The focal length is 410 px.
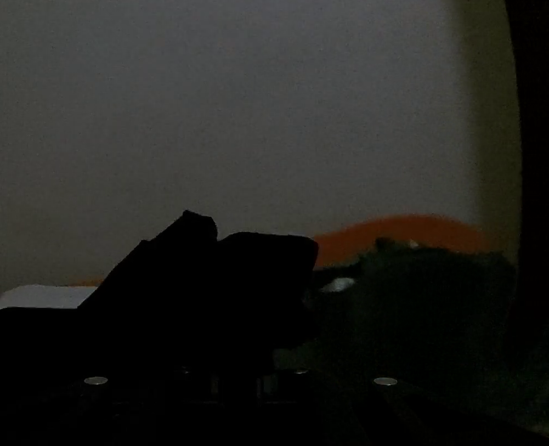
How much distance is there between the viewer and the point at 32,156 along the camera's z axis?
34.34 inches

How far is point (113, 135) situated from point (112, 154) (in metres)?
0.045

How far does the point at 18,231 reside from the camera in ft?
3.089

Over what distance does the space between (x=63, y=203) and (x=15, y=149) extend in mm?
193

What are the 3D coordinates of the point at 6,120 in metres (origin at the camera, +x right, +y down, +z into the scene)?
(-0.657, -0.274, 0.838)

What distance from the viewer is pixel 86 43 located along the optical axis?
782 millimetres

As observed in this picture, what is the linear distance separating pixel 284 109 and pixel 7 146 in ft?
2.264

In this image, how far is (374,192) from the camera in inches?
36.25

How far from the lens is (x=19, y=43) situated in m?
0.770

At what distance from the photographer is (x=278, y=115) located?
0.854 meters

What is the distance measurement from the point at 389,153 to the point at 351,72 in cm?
19.9

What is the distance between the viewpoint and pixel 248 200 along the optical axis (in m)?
0.924

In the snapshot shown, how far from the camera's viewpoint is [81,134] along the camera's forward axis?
0.859 m

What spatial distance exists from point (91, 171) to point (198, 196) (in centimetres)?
26.5

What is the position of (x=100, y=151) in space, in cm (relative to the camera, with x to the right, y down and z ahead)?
(-39.8, -17.2, 87.4)

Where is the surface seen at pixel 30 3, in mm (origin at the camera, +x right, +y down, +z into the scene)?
(-555, -537, 735)

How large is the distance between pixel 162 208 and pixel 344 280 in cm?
54.2

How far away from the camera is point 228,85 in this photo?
82.8 cm
